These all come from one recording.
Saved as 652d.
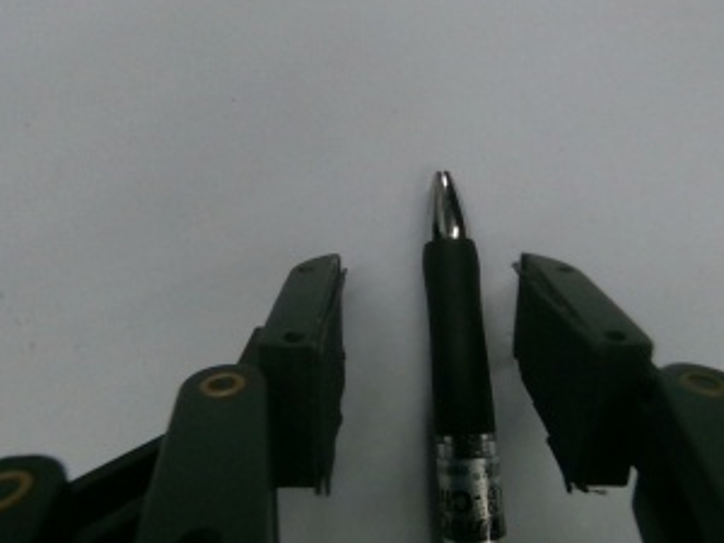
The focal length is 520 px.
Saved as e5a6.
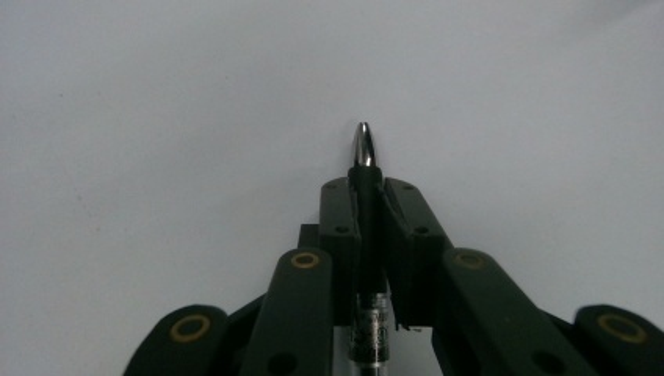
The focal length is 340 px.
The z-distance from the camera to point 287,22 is 132 mm.
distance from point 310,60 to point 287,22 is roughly 19 mm
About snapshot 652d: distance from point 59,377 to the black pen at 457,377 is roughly 81 mm
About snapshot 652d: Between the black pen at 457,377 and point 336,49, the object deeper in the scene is point 336,49.
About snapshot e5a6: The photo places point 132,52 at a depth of 127 mm.
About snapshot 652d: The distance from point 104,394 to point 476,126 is 100 mm.
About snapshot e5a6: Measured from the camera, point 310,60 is 128 mm away.
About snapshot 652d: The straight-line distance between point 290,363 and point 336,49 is 87 mm.
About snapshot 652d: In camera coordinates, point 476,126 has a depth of 122 mm.
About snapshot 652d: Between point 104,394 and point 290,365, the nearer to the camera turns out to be point 290,365.
